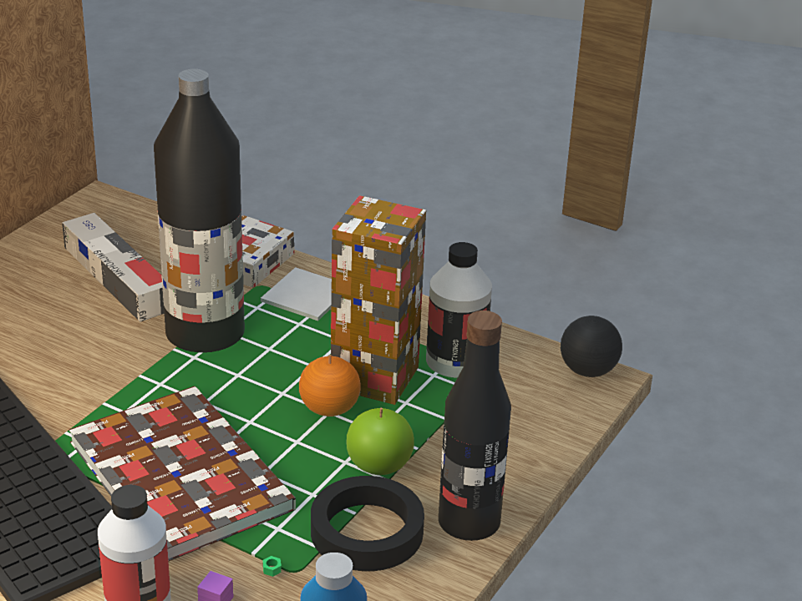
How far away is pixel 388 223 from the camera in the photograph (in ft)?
4.971

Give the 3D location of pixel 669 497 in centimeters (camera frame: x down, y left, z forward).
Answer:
(36.4, -49.5, 280.0)

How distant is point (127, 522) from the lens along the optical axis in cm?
127.9

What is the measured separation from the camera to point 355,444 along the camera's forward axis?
1470 millimetres

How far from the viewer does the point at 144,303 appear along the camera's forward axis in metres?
1.700

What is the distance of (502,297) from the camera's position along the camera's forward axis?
3340mm

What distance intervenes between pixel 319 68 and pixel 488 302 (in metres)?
2.779

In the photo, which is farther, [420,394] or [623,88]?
[623,88]

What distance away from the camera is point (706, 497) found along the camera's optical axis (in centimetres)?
280.5

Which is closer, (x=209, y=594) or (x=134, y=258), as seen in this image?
(x=209, y=594)

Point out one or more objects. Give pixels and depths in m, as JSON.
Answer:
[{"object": "box", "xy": [115, 265], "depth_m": 1.737}]

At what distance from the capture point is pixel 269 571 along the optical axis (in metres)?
1.373

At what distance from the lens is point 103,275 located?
69.19 inches

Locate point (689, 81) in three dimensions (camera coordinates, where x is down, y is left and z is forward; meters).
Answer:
(-0.620, -0.817, 4.300)

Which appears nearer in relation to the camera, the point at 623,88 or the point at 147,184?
the point at 623,88

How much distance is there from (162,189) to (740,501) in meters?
1.585

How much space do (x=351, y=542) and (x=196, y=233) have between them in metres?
0.386

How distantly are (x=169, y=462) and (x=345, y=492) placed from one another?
0.178 m
